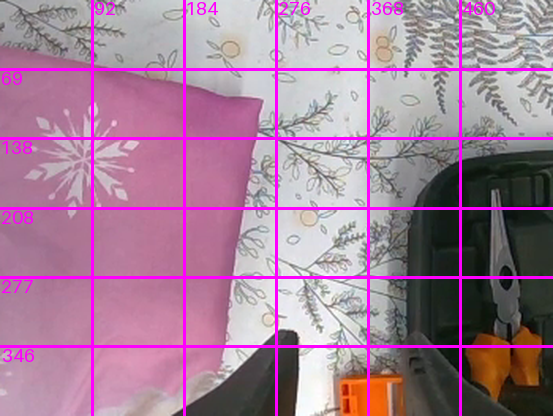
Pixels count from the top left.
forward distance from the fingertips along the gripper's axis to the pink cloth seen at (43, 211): 8.8 centimetres
